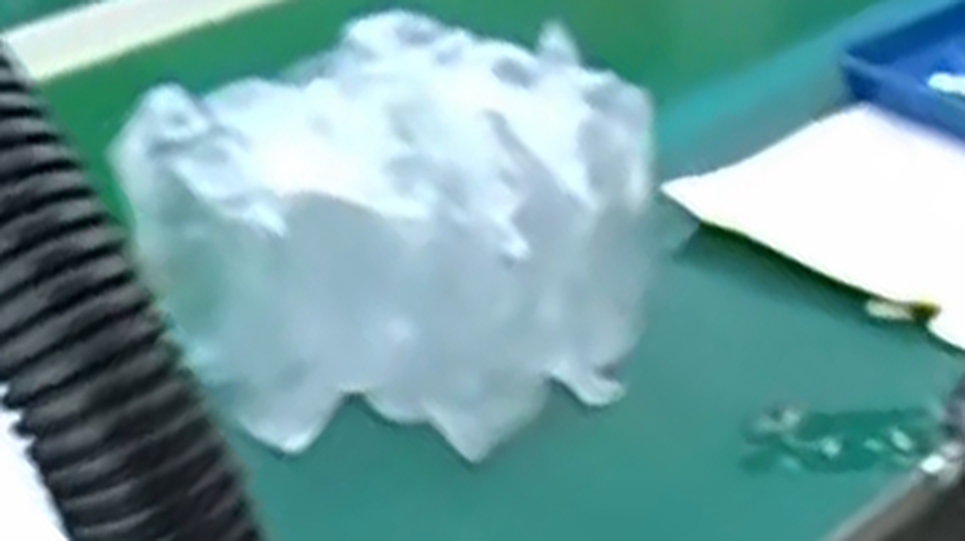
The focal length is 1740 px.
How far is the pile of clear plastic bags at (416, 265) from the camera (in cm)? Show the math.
Opposite edges: (129, 225), (657, 225)
True size ≈ 21.7 cm
Size in pixels = 657 − 129 = 528 px
Depth = focal length × true size / size in pixels = 1740 × 21.7 / 528 = 71.5 cm
